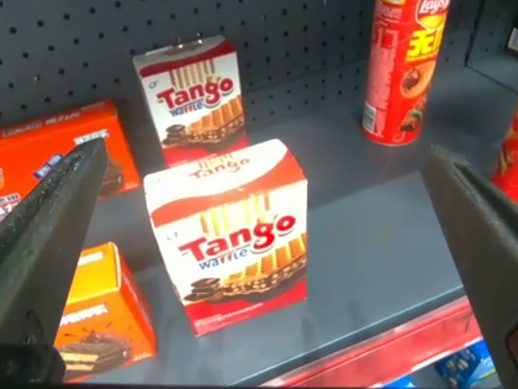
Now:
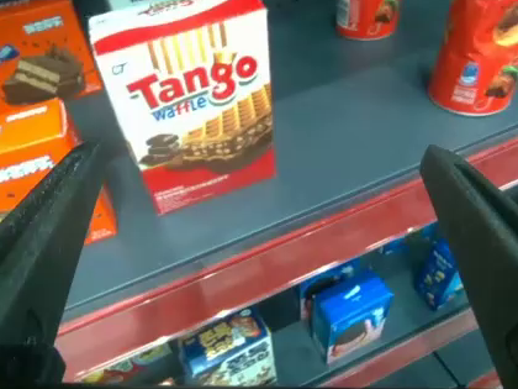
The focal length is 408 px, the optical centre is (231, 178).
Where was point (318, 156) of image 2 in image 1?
[347, 277]
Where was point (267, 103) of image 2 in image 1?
[302, 246]
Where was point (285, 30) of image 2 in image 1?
[312, 126]
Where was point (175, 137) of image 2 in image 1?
[217, 279]
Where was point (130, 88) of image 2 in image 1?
[181, 248]
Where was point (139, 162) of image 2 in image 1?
[183, 299]
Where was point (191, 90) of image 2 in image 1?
[235, 245]
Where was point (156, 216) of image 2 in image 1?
[193, 338]
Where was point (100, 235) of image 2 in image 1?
[141, 357]
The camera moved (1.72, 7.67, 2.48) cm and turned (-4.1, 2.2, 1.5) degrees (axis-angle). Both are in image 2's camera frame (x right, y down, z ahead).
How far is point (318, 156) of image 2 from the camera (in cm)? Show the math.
Match in image 1: (347, 277)
Lens distortion: small
Without the rotation = (347, 277) rotated by (4.1, -2.2, -1.5) degrees = (331, 243)
Shift in y = 243 − 156 = 87 px
Pixels from centre = 243 − 178 = 65 px
Depth = (focal length × move down − pixels from centre × move ahead) / shift = (408 × 7.67 − 65 × 2.48) / 87 = (3129.36 − 161.2) / 87 = 2968.16 / 87 = 34.1 cm
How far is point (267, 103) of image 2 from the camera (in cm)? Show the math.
Match in image 1: (302, 246)
Lens distortion: small
Without the rotation = (302, 246) rotated by (4.1, -2.2, -1.5) degrees = (287, 214)
Shift in y = 214 − 103 = 111 px
Pixels from centre = 214 − 178 = 36 px
Depth = (focal length × move down − pixels from centre × move ahead) / shift = (408 × 7.67 − 36 × 2.48) / 111 = (3129.36 − 89.28) / 111 = 3040.08 / 111 = 27.4 cm
